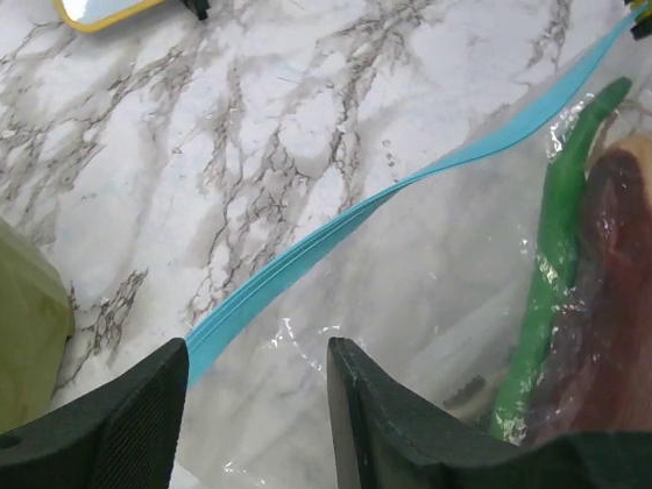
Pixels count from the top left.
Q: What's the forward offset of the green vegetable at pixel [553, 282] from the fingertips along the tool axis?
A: 0.064 m
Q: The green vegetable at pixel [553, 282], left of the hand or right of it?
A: Right
